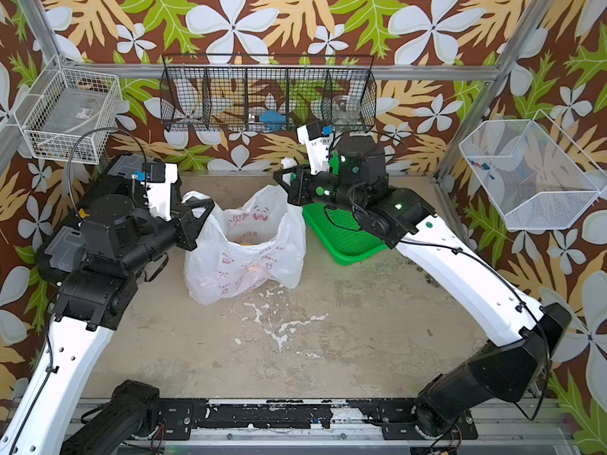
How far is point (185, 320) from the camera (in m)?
0.91
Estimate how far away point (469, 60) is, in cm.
94.5
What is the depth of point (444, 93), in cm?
102.8
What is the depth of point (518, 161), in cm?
89.5
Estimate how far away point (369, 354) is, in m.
0.85
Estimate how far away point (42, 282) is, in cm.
89.3
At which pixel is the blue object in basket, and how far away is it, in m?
(273, 121), 0.959 m
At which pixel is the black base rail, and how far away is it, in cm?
(397, 420), 75.3 cm
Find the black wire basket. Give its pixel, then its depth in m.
(232, 93), 0.998 m
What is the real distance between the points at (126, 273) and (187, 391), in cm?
46.2
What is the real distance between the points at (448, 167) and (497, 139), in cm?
25.9
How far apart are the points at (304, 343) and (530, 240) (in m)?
0.61
